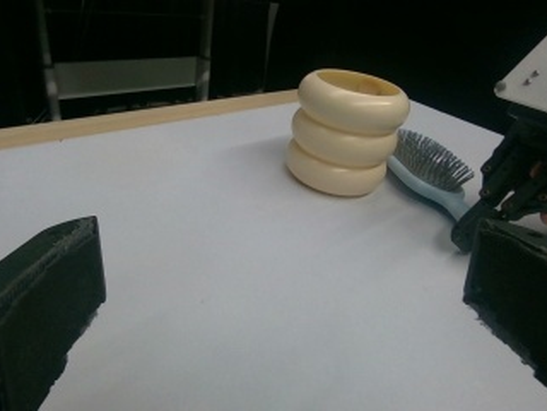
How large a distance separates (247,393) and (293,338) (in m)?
0.04

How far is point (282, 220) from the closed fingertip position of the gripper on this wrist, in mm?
207

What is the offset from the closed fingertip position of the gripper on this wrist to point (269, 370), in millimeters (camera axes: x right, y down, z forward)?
(-5, 83, 89)

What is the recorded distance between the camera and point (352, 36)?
1.27 meters

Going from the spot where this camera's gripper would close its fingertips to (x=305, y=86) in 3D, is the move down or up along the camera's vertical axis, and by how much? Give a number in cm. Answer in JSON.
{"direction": "up", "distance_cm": 11.4}

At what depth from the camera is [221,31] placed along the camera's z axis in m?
2.05

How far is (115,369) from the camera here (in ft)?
0.61

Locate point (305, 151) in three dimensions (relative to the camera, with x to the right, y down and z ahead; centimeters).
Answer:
(2.9, -5.1, 35.4)

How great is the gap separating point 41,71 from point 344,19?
1.15 m

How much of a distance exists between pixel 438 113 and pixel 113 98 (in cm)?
149.4

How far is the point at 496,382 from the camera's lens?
22.4cm

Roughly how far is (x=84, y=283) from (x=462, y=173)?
0.39 metres

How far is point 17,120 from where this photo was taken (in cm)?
125.0

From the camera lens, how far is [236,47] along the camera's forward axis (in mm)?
2190

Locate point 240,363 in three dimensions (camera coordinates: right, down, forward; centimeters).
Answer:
(-1.8, 8.7, 20.3)

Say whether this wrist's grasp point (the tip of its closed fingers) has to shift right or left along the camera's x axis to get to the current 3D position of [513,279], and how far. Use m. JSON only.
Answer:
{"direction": "right", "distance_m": 0.047}

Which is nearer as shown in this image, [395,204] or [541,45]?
[541,45]

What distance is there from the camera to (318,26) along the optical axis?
1460 mm

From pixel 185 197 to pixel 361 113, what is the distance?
16.6 cm

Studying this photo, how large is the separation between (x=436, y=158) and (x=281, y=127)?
19.2 cm

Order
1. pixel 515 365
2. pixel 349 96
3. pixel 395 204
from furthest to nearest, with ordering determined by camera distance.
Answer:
pixel 395 204 > pixel 349 96 > pixel 515 365

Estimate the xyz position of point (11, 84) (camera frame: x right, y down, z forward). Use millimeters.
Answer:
(-875, -402, 1178)

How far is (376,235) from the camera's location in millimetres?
326

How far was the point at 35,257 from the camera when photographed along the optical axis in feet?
0.21

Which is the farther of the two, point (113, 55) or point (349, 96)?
point (113, 55)

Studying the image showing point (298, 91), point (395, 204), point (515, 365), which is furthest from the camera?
point (395, 204)

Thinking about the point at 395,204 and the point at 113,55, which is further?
the point at 113,55
